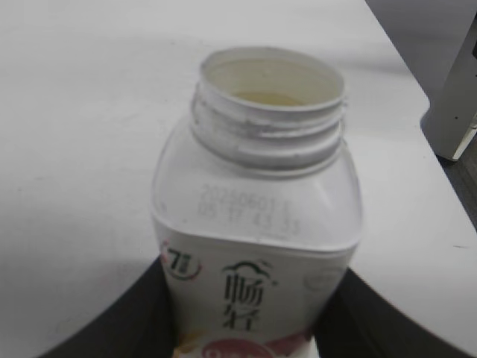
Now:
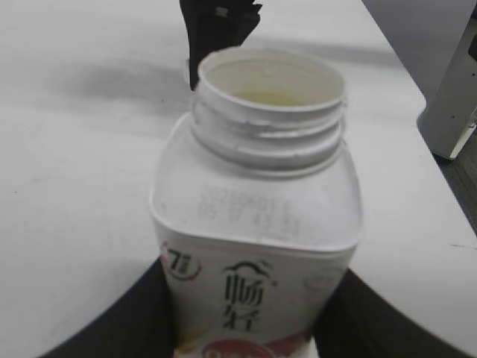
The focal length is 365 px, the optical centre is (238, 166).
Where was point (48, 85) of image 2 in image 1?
[51, 84]
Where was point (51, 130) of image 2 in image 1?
[53, 130]
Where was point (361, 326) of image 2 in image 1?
on the gripper
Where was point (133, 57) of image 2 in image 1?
[136, 57]
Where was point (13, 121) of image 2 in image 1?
[16, 120]
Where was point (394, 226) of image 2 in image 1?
[396, 227]
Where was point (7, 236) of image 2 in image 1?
[8, 234]
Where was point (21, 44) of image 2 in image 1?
[24, 44]
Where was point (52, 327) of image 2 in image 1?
[52, 325]
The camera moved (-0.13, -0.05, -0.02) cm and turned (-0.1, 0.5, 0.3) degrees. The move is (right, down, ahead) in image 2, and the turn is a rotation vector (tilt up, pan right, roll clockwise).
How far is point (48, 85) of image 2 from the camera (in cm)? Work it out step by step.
Match in image 1: (51, 84)
Lens distortion: small
Without the rotation = (51, 84) rotated by (0.1, -0.5, -0.3) degrees = (46, 84)
Disparity in x = 46 - 48 = -2 px, too small to triangulate
Estimated depth ~ 30.2 cm
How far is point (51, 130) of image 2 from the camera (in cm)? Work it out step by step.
Match in image 1: (53, 130)
Lens distortion: small
Without the rotation = (53, 130) rotated by (0.1, -0.5, -0.3) degrees = (49, 130)
Disparity in x = 49 - 51 = -2 px, too small to triangulate
Estimated depth ~ 25.5 cm
